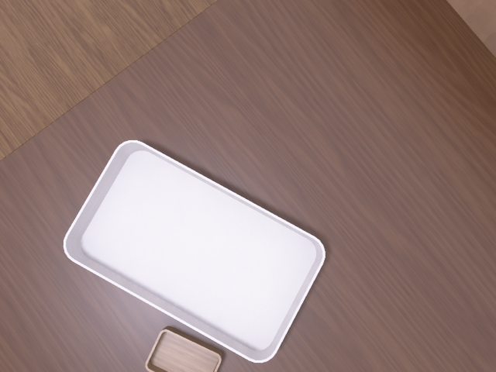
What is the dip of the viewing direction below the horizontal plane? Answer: ~84 deg
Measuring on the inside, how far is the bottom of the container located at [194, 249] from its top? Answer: ~70 mm
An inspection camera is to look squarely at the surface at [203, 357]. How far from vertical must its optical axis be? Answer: ~0 deg
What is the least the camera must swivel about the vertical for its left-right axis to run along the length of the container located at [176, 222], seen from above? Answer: ~29 deg
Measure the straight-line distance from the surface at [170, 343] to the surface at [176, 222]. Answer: ~193 mm
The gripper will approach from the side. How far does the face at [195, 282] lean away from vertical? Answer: ~90 deg
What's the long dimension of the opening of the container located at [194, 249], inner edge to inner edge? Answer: ~349 mm
